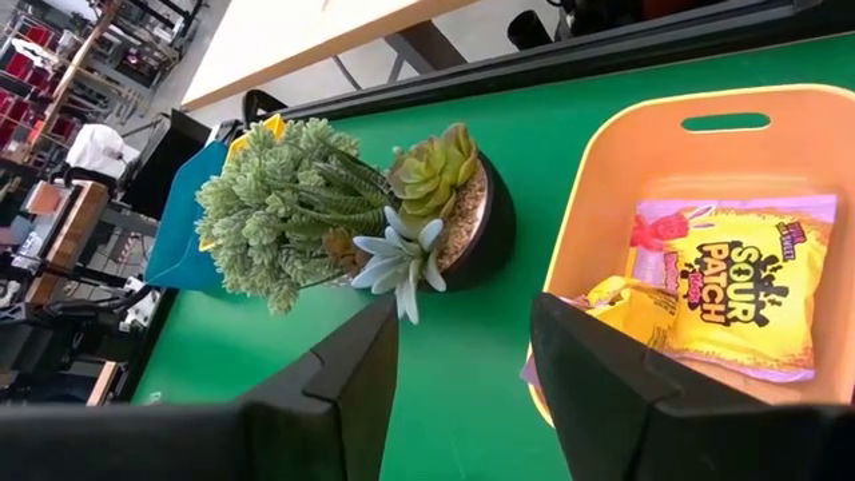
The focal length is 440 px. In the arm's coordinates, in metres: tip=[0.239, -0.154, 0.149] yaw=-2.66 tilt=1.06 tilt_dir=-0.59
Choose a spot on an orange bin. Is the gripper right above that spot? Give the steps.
Orange bin: at (603, 213)
Where the gripper would land: (657, 400)
Error right in the image ≈ 0.004 m
Error up in the image ≈ 0.088 m
Image right, in the arm's axes = (cos(yaw), sin(yaw)) = (cos(-2.66), sin(-2.66)) = (-0.886, -0.463)
Image up, in the arm's axes = (-sin(yaw), cos(yaw)) = (0.463, -0.886)
Move = error right × image right + error up × image up = 0.004 × (-0.886, -0.463) + 0.088 × (0.463, -0.886) = (0.037, -0.080) m
Target = tip + move = (0.239, -0.154) + (0.037, -0.080) = (0.276, -0.234) m
Distance to move = √(0.037² + (-0.080)²) = 0.088 m
Lined up (within 0.02 m)? 0.088 ≥ 0.02, so no
